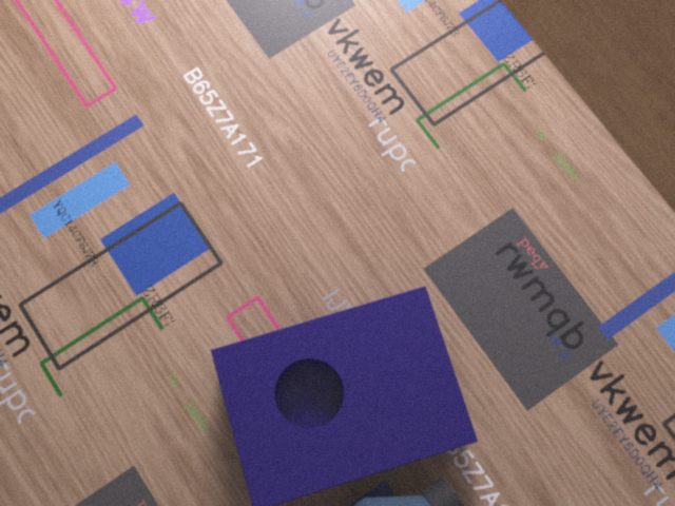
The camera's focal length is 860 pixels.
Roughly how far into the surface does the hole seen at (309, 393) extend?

about 2.0cm

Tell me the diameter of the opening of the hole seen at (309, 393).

about 3.8cm

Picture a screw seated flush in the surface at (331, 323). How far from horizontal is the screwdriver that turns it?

about 90 deg

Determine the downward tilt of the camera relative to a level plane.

about 75 deg

